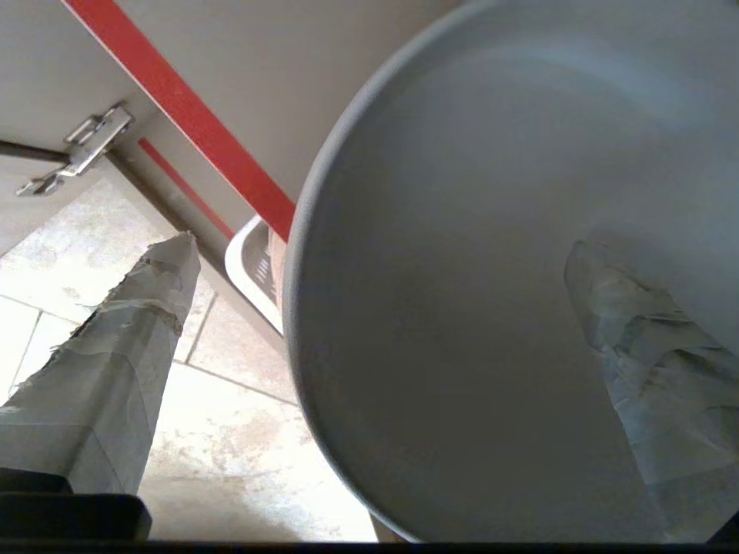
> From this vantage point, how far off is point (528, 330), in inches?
about 4.7 inches
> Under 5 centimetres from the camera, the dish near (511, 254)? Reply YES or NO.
NO
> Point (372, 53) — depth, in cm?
about 13.5 centimetres
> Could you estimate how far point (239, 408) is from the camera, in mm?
about 651 millimetres
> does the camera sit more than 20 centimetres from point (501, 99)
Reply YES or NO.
NO
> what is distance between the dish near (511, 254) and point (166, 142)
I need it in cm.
about 48.8 centimetres
